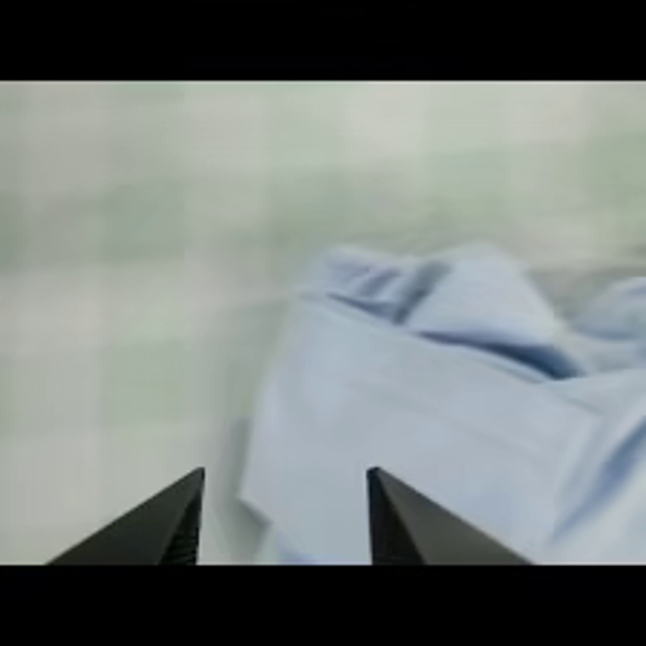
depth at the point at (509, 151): 13.3 inches
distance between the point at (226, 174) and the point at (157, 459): 5.8 inches
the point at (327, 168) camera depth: 13.2 inches
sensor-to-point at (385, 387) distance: 12.6 inches
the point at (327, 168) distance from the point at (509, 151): 3.7 inches
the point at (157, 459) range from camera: 12.4 inches
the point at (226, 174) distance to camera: 13.1 inches
